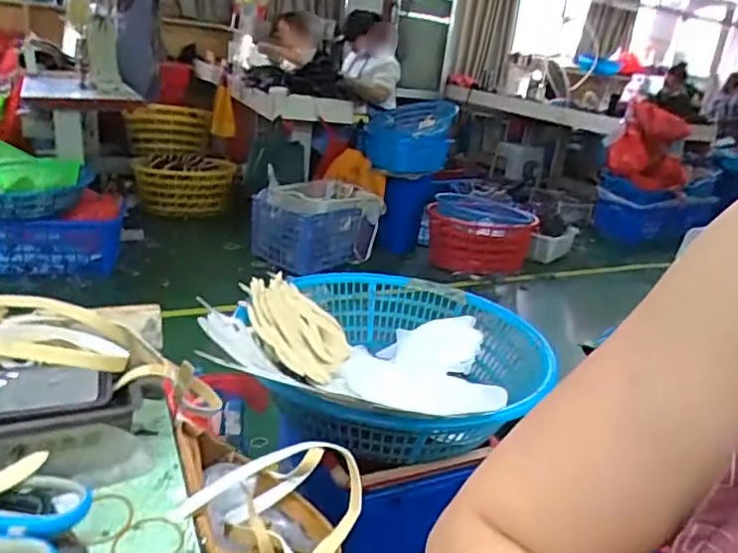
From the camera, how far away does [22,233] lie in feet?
7.58

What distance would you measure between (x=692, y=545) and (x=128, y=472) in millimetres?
389

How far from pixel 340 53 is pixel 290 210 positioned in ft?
2.52

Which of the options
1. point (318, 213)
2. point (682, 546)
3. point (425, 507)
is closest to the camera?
point (682, 546)

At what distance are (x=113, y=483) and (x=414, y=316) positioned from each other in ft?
2.66

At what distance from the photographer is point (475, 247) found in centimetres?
280.6

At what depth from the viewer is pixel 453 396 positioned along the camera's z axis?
3.520 ft

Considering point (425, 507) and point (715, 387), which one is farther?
point (425, 507)

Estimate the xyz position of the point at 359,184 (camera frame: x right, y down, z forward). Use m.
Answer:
(-0.046, -0.447, 2.838)

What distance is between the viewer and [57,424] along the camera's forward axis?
41.3cm

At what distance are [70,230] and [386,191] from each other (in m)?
1.39

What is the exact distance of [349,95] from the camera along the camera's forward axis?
279.3cm

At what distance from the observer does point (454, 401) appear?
1068mm

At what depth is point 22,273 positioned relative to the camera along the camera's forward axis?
243.8 cm

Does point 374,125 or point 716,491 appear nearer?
point 716,491

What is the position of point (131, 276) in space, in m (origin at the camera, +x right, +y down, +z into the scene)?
(-1.042, 0.002, 2.566)

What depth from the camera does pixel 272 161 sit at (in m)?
2.78

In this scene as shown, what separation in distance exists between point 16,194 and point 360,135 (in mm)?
1508

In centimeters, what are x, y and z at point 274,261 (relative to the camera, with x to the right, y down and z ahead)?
(-46.0, -7.5, 283.1)

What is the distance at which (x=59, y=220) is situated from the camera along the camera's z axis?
2293 millimetres

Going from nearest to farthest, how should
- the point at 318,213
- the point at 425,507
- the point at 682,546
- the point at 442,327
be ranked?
1. the point at 682,546
2. the point at 425,507
3. the point at 442,327
4. the point at 318,213

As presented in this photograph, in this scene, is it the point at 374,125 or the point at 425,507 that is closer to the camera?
the point at 425,507

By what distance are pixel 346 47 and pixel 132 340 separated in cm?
246.9
